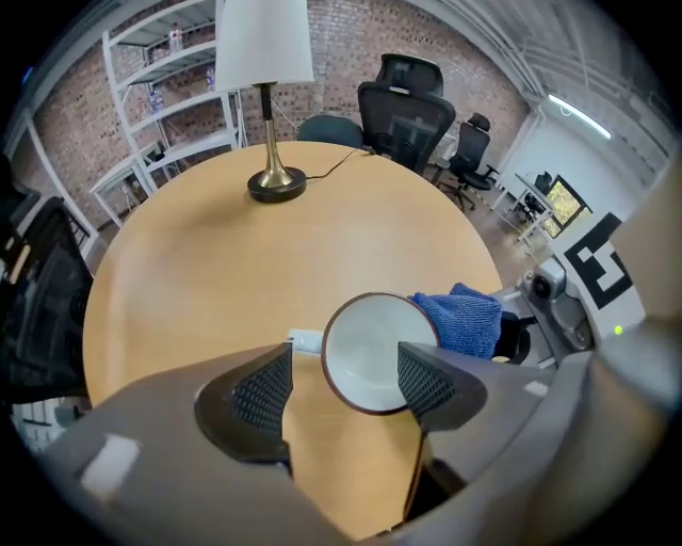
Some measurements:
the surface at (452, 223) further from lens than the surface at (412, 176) no
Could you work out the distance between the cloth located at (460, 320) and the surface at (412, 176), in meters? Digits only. 0.503
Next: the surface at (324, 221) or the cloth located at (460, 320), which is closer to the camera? cloth located at (460, 320)
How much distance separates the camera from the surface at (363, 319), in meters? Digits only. 0.094
